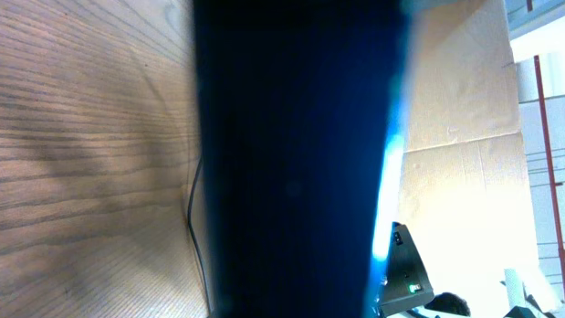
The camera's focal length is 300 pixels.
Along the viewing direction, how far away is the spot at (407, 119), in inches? About 36.1 inches.
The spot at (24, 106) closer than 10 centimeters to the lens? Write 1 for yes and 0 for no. 0
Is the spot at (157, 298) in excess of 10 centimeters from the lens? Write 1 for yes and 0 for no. 1
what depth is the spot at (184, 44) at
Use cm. About 48.2 centimeters.
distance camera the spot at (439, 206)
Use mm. About 922 millimeters.
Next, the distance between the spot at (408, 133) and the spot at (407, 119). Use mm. About 45 millimeters.
